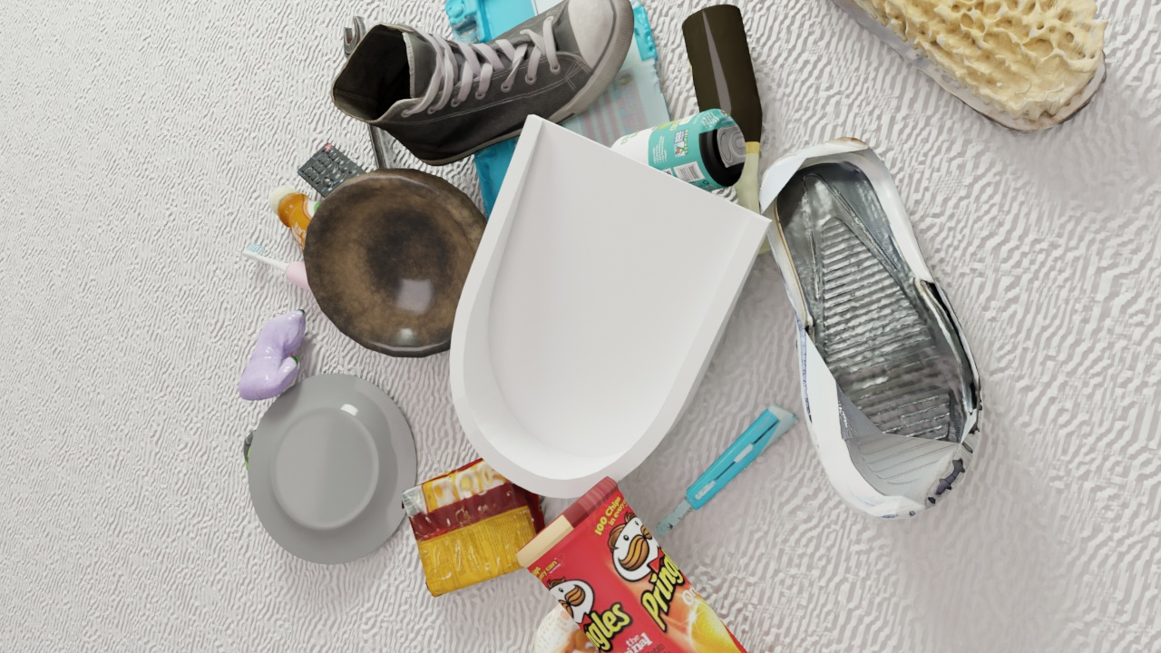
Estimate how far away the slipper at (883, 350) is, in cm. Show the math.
Edges: (838, 140), (915, 515)
Physical size parallel to the image plane ≈ 25.6 cm
Size in pixels = √((915 - 838)² + (515 - 140)²) = 383 px
Focal length ≈ 830 px
Distance from the camera = focal length × physical size / size in pixels = 830 × 25.6 / 383 = 55.5 cm
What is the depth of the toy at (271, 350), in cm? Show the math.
Edges: (298, 310), (260, 400)
Physical size parallel to the image plane ≈ 9.7 cm
Size in pixels = √((298 - 260)² + (400 - 310)²) = 98 px
Distance from the camera = focal length × physical size / size in pixels = 830 × 9.7 / 98 = 82.2 cm
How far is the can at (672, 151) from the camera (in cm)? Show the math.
Edges: (621, 153), (733, 119)
Physical size parallel to the image plane ≈ 8.6 cm
Size in pixels = √((733 - 621)² + (153 - 119)²) = 117 px
Distance from the camera = focal length × physical size / size in pixels = 830 × 8.6 / 117 = 61.0 cm
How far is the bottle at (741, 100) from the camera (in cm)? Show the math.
Edges: (711, 6), (755, 212)
Physical size parallel to the image plane ≈ 15.8 cm
Size in pixels = √((755 - 711)² + (212 - 6)²) = 211 px
Distance from the camera = focal length × physical size / size in pixels = 830 × 15.8 / 211 = 62.2 cm
